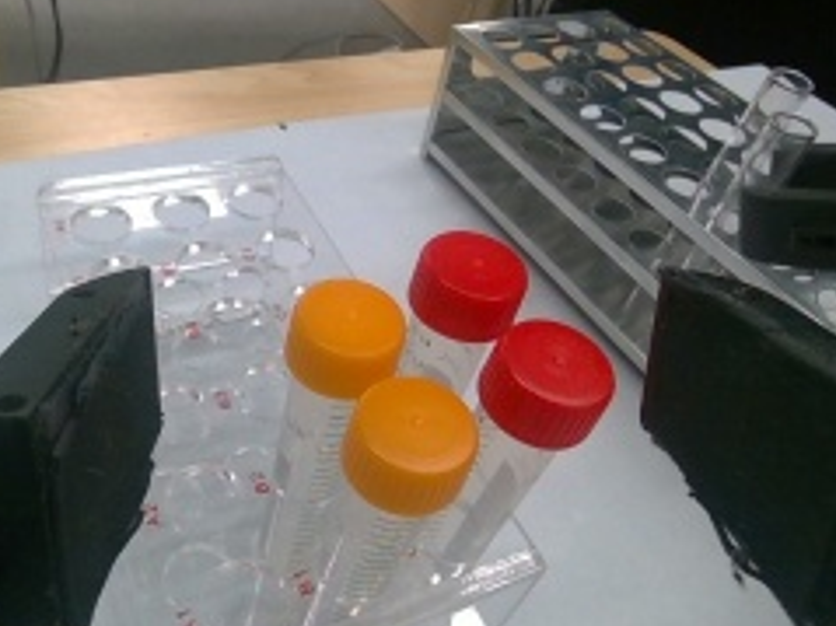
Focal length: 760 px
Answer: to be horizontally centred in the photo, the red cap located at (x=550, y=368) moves left.
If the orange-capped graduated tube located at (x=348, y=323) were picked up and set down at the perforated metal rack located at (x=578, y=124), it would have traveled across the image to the right.
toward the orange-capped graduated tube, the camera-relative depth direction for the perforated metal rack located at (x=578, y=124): closer
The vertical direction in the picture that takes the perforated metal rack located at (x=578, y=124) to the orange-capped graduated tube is down.
